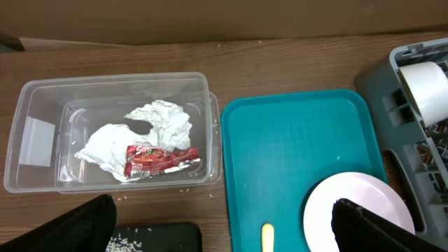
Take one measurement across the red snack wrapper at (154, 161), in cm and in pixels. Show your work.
Actual span ~ 13.1 cm
Edges: (127, 161), (199, 161)
Span in pixels = 199 - 127 = 72 px
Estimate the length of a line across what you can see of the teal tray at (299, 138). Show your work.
Actual span ~ 30.6 cm
Edges: (226, 178), (383, 165)
Span in pixels = sqrt((383 - 226)**2 + (178 - 165)**2) = 158 px
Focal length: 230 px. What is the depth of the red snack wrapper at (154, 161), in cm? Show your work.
Depth = focal length * actual span / span in pixels = 230 * 13.1 / 72 = 41.8 cm
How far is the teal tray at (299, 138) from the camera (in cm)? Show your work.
Depth = focal length * actual span / span in pixels = 230 * 30.6 / 158 = 44.5 cm
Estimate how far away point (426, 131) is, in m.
0.366
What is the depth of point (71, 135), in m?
0.458
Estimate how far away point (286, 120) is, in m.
0.471
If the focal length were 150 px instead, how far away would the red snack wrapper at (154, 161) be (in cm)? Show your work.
Depth = focal length * actual span / span in pixels = 150 * 13.1 / 72 = 27.3 cm
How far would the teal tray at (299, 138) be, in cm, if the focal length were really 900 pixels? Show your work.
Depth = focal length * actual span / span in pixels = 900 * 30.6 / 158 = 174.3 cm
